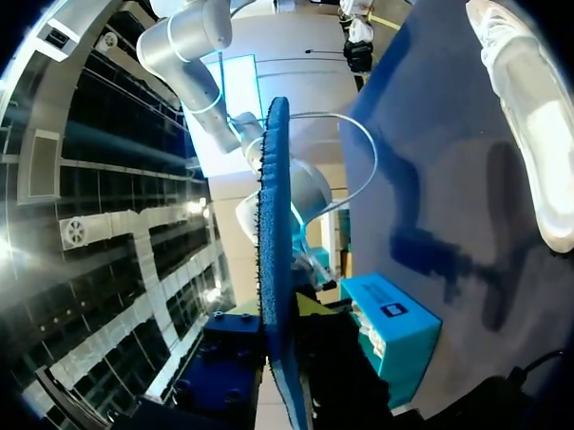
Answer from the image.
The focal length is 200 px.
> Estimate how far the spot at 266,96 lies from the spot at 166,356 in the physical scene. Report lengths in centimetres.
603.0 cm.
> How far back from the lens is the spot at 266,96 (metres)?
1.861 m.
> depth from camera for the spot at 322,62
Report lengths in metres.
1.808 m.
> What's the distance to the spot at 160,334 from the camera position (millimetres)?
3664 mm.
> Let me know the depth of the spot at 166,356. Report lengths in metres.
3.584 m.
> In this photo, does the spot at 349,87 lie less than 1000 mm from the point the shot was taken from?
No.
